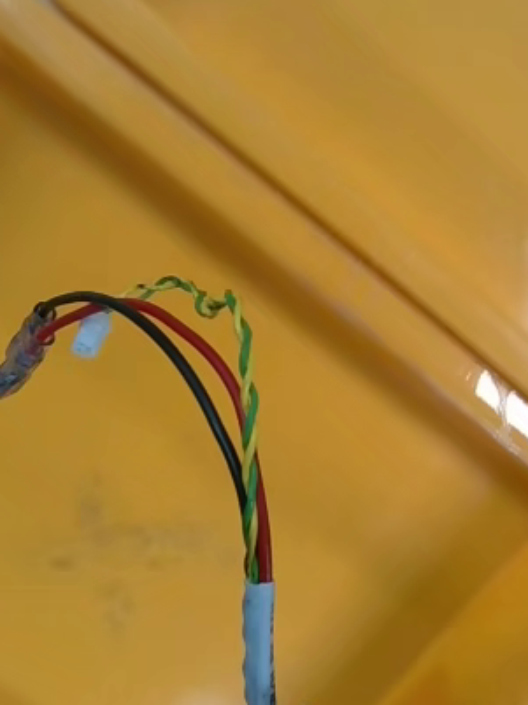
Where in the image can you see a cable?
(248,439)

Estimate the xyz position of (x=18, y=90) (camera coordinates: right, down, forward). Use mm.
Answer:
(-91, -97, 264)

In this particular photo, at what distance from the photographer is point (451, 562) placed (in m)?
0.314

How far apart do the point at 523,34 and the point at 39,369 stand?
23.2 centimetres

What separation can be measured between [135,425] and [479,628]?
0.178 meters

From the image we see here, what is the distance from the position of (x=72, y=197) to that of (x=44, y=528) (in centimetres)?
14.0

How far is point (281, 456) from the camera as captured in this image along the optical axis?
0.298 metres

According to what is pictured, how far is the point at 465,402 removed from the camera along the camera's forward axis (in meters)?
0.231

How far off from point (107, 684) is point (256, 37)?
0.933 ft

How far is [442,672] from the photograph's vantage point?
0.998 ft

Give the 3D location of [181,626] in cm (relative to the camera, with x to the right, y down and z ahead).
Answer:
(-3.8, 12.6, 30.8)

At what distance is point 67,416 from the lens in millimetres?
287

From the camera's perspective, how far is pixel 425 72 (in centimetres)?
27.5

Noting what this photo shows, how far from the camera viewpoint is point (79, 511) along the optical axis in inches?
11.60

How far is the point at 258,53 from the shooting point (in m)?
0.269

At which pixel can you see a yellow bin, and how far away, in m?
[32,579], 0.298 m

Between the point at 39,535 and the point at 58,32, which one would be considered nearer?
the point at 58,32

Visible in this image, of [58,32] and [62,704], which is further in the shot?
[62,704]

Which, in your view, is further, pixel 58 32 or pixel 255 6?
pixel 255 6
